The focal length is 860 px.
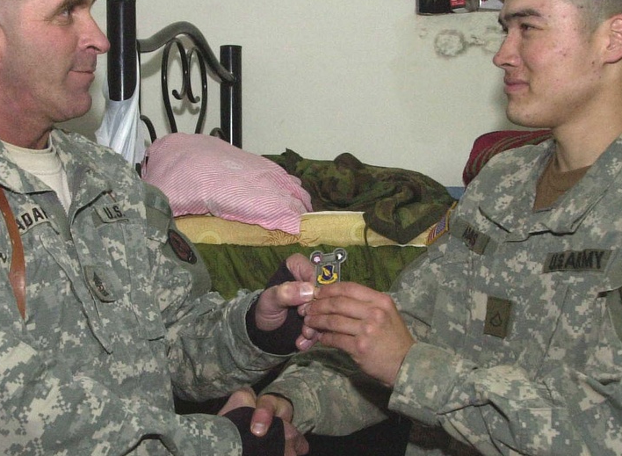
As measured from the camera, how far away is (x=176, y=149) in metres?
2.87

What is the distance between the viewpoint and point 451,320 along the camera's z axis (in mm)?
1662

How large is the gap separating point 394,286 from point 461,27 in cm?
204

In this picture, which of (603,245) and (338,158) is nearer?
(603,245)

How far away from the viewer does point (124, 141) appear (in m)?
2.71

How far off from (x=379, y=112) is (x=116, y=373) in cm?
246

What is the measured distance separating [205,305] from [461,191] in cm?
170

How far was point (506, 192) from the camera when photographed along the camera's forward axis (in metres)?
1.73

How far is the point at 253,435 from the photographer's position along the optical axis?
1.55 meters

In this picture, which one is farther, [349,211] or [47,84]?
[349,211]

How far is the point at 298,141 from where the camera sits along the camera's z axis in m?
3.86

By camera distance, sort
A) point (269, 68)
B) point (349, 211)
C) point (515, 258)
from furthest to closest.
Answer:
point (269, 68), point (349, 211), point (515, 258)

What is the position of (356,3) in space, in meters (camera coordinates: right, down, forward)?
(0.20, -0.98, 3.72)

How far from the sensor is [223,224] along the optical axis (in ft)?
8.63

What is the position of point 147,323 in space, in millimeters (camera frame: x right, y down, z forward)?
(-293, 171, 1541)

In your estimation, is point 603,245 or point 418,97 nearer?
point 603,245

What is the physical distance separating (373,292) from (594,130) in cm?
51

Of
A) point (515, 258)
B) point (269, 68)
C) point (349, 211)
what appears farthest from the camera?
point (269, 68)

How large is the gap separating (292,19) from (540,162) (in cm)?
230

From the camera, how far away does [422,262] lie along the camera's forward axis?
179 cm

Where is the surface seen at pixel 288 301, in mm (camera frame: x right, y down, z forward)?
(-43, 141, 1648)

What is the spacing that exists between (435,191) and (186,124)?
1539mm

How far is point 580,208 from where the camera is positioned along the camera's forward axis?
1.49 metres
